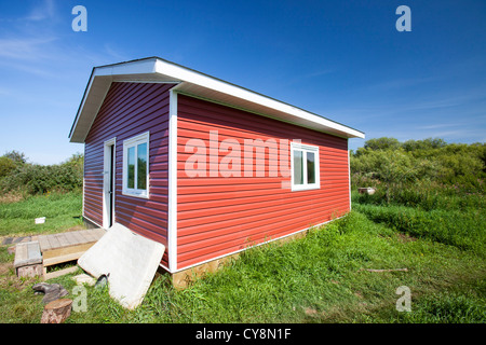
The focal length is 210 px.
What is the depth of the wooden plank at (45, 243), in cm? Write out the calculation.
Edges: (42, 235), (46, 250)
Actual size ≈ 31.4 cm
Size in the image = √((46 − 42)² + (250 − 235)²) = 16 px
Depth = focal length × actual size ÷ size in the image = 210 × 31.4 ÷ 16 = 412.1 cm
